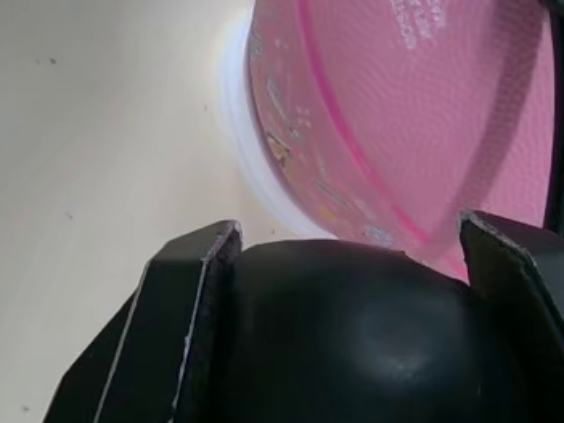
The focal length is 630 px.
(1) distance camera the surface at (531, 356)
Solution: Roughly 0.070 metres
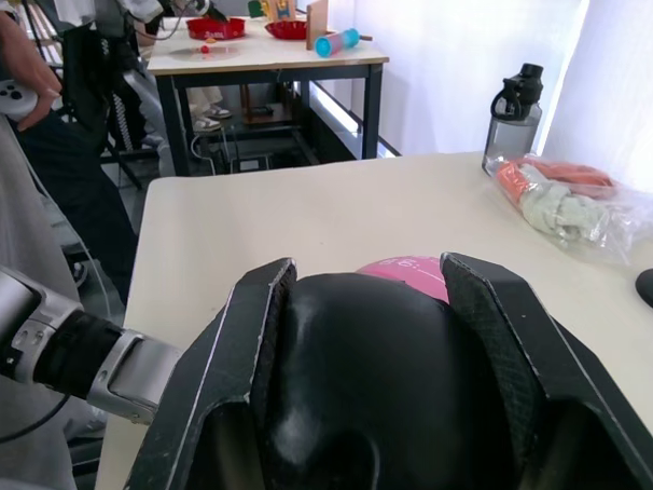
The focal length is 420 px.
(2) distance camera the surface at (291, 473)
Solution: Roughly 0.061 metres
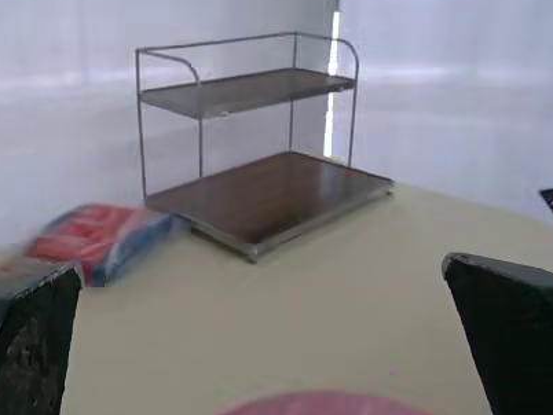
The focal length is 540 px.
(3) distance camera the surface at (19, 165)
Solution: Roughly 0.614 metres
